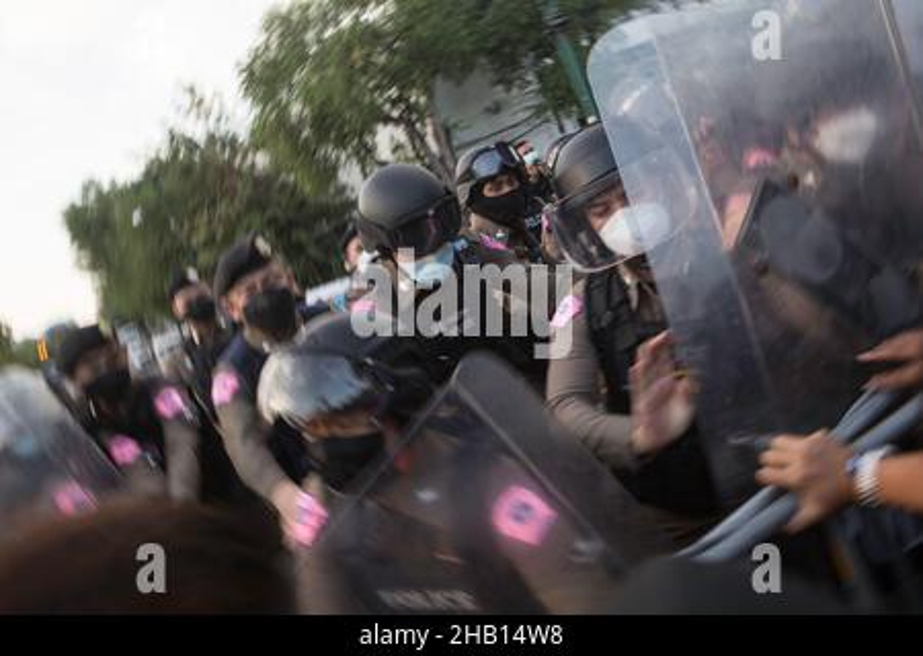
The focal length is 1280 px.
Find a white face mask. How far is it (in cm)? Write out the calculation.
Position in the image: (636, 230)
Endpoints: (604, 240), (669, 218)
Apparent span = √((669 - 604)² + (240 - 218)²) = 69 px
Actual span ≈ 12.3 cm
Depth = focal length · actual span / apparent span = 1280 · 12.3 / 69 = 228.2 cm
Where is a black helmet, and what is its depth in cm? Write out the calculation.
Position in the image: (341, 376)
Endpoints: (261, 380), (423, 372)
Apparent span = √((423 - 261)² + (380 - 372)²) = 162 px
Actual span ≈ 28.3 cm
Depth = focal length · actual span / apparent span = 1280 · 28.3 / 162 = 223.6 cm
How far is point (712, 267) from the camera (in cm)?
203.6
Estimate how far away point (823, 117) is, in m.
2.10
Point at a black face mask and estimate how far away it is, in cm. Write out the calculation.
Position in the image: (273, 314)
Endpoints: (255, 296), (294, 333)
Apparent span = √((294 - 255)² + (333 - 296)²) = 54 px
Actual span ≈ 15.4 cm
Depth = focal length · actual span / apparent span = 1280 · 15.4 / 54 = 365.0 cm
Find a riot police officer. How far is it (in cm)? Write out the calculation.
Position in the image: (622, 343)
Endpoints: (577, 138), (679, 540)
Apparent span = √((679 - 577)² + (540 - 138)²) = 415 px
Actual span ≈ 83.1 cm
Depth = focal length · actual span / apparent span = 1280 · 83.1 / 415 = 256.3 cm
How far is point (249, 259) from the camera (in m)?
3.93
